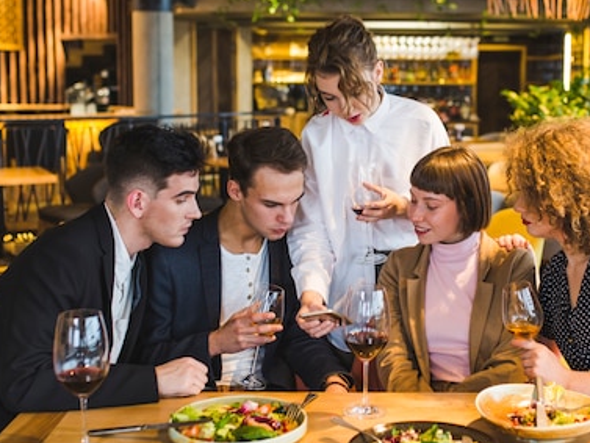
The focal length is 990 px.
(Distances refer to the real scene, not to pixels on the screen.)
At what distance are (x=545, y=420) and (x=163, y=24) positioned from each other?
10.1 meters

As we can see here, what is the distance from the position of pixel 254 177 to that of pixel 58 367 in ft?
3.30

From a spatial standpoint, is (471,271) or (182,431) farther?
(471,271)

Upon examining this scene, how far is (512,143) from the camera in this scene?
256 cm

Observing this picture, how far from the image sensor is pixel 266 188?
2.79 m

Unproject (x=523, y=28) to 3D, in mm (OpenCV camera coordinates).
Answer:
(3222, -2718, 13784)

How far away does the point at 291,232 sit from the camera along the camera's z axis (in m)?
3.21

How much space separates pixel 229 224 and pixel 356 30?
0.74 meters

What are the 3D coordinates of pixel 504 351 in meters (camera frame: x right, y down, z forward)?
(0.58, 0.36, 2.72)

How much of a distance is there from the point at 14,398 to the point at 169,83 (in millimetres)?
9792

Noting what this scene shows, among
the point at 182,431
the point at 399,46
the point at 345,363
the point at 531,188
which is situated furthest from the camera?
the point at 399,46

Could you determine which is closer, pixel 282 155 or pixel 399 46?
pixel 282 155

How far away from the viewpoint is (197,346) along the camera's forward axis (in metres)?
2.64

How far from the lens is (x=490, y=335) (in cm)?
276

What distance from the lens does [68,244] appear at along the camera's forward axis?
2448mm

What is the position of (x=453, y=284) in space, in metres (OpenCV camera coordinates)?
(0.46, 0.18, 2.86)

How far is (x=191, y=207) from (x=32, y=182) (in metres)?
5.90

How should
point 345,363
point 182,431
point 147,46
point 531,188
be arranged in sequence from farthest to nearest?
point 147,46 → point 345,363 → point 531,188 → point 182,431

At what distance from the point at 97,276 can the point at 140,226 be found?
169mm

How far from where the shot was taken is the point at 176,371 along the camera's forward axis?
235 cm

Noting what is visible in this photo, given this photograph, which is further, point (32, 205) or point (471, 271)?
point (32, 205)

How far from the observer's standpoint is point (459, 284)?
2.85m

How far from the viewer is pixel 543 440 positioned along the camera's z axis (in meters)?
2.04
